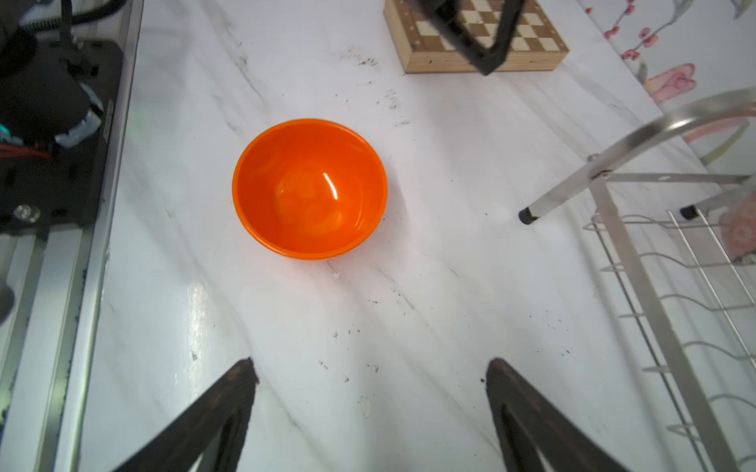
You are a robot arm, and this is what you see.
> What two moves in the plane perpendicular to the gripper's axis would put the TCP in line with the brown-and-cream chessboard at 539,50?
22.6 cm to the right, 12.8 cm up
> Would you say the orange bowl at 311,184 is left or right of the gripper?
left
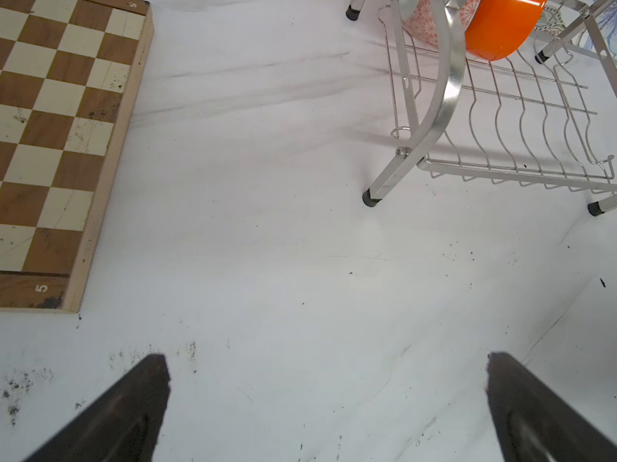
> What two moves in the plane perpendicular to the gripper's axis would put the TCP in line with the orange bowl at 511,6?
16.6 cm to the right, 9.1 cm up
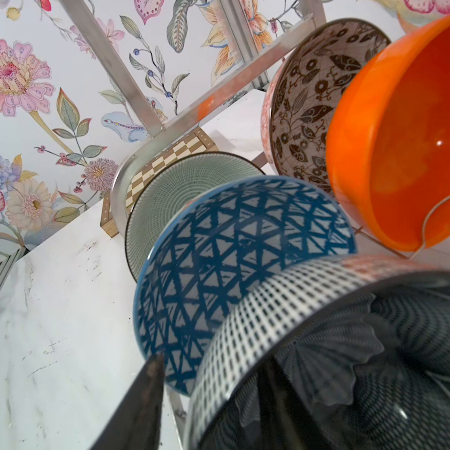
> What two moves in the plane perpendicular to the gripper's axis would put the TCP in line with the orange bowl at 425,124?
13.2 cm to the right, 6.1 cm up
